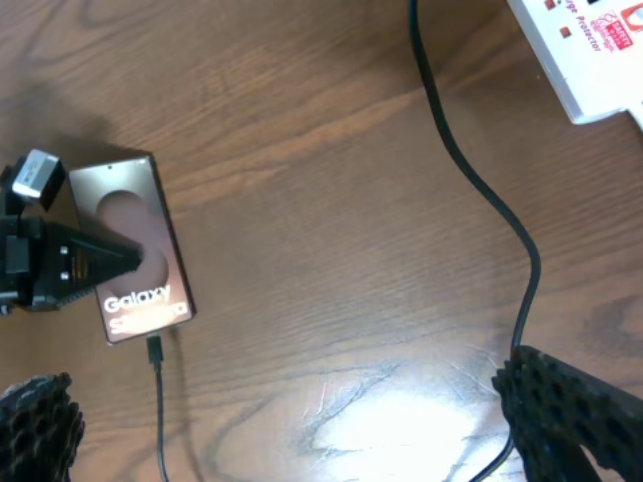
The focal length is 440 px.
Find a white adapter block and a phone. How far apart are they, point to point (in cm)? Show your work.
White adapter block: at (604, 42), depth: about 27.4 cm
Phone: at (144, 299), depth: about 40.3 cm
Difference in the image plane: about 37.6 cm
Depth difference = 40.3 - 27.4 = 12.9 cm
Straight-line distance = sqrt(difference in the image plane^2 + depth difference^2) = sqrt(37.6^2 + 12.9^2) = 39.8 cm
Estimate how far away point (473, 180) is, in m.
0.322
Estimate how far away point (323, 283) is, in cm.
36.0
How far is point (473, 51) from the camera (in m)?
0.324
